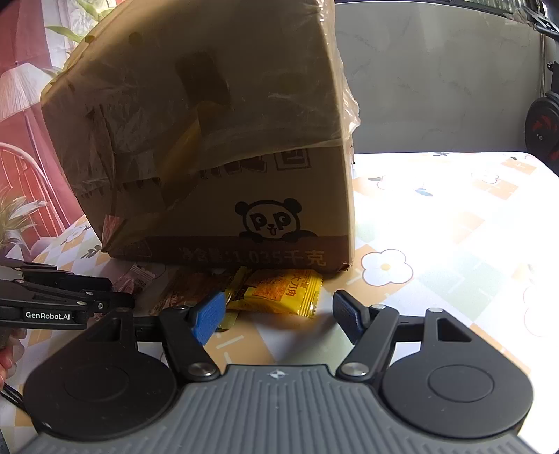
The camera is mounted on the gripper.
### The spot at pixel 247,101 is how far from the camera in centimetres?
about 12.8 cm

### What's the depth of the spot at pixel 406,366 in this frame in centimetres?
about 5.4 cm

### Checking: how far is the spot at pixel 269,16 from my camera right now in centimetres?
about 9.6 cm

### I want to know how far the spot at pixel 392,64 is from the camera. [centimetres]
about 105.9 cm

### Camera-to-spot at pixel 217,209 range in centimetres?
about 18.4 cm

